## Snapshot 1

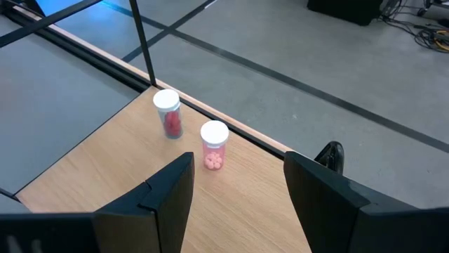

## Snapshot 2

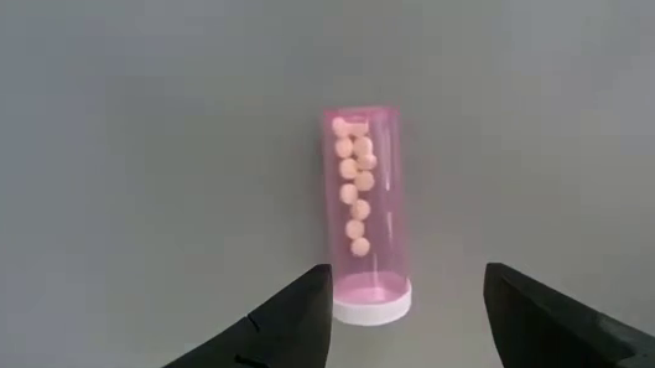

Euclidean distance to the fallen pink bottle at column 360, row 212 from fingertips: 0.029m.
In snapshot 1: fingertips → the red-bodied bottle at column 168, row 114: 0.146m.
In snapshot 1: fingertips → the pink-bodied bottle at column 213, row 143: 0.097m.
